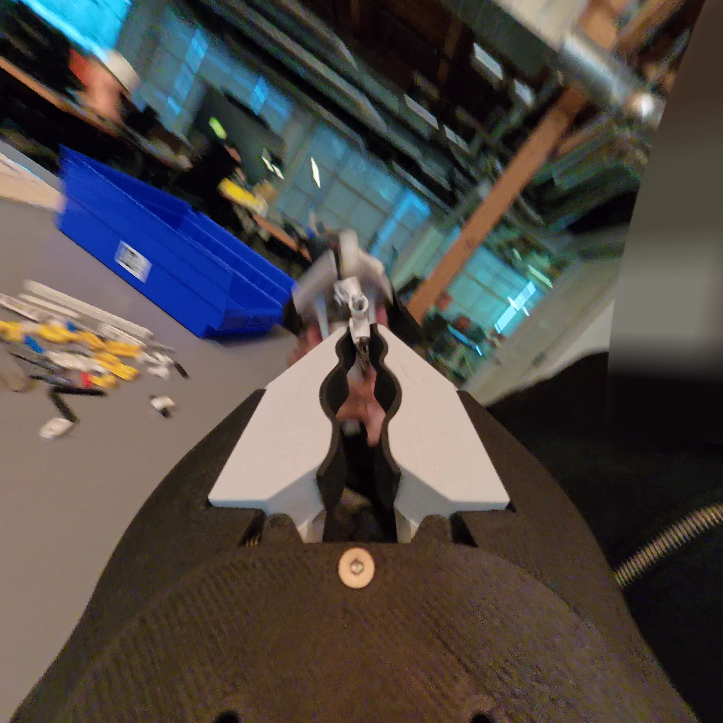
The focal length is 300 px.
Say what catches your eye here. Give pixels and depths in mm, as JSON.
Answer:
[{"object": "blue bin", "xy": [164, 250], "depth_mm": 376}, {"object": "grey table", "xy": [117, 450], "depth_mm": 210}]

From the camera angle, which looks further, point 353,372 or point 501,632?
point 353,372

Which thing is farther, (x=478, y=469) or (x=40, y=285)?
(x=40, y=285)

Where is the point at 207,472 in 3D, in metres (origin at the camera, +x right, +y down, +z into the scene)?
(-0.035, 0.026, 0.070)

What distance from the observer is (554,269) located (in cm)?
424.6

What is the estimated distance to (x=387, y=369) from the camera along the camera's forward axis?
0.105 m

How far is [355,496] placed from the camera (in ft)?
1.152

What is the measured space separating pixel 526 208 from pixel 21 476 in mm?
4257

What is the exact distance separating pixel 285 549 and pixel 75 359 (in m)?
0.290

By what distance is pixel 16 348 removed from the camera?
22.3 cm

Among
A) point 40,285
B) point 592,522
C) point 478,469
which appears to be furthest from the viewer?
point 40,285

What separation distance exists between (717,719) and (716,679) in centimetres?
1.3

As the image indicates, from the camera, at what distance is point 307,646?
4.2cm

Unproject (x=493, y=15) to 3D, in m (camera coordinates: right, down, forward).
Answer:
(0.836, -2.192, 1.922)

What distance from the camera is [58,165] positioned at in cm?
216.5

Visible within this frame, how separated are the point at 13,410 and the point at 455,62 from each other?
4484 mm

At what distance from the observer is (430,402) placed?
9.1cm

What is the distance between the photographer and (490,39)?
81.48 inches
